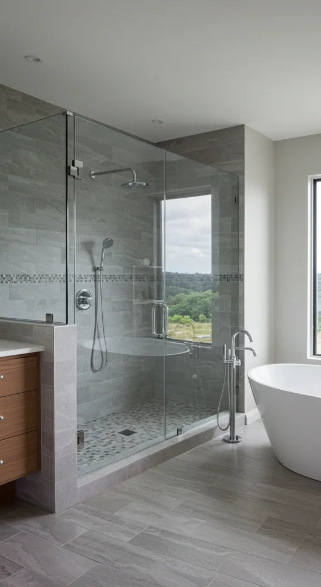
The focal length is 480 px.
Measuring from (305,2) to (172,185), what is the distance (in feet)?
4.86

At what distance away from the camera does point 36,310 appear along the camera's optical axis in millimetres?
2941

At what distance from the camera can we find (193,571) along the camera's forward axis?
2178mm

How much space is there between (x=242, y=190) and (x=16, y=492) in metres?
3.17

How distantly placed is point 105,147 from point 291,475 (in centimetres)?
251

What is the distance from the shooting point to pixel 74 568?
2.19 meters

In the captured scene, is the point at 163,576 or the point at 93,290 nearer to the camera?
the point at 163,576

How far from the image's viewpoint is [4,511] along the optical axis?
2.71 meters

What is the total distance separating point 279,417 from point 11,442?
5.74 feet

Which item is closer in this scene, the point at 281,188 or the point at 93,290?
the point at 93,290

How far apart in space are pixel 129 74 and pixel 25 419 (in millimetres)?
2389

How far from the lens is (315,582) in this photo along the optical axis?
6.94 ft

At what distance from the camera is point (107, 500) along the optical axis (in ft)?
9.36

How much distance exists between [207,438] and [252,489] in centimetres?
93

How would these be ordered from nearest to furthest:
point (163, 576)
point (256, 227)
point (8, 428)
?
point (163, 576), point (8, 428), point (256, 227)

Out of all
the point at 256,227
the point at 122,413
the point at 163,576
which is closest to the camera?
the point at 163,576

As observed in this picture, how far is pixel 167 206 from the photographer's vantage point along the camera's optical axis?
3537 millimetres

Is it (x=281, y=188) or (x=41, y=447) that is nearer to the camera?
(x=41, y=447)

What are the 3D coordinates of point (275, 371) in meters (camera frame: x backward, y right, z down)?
(-4.10, 0.99, 0.67)

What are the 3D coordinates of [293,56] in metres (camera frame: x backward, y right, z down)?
(-3.08, 0.86, -1.53)

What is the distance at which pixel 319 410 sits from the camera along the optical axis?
2.99 metres

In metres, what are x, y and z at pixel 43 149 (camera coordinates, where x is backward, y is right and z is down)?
(-2.94, -0.72, -0.89)

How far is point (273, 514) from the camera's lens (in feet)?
8.95
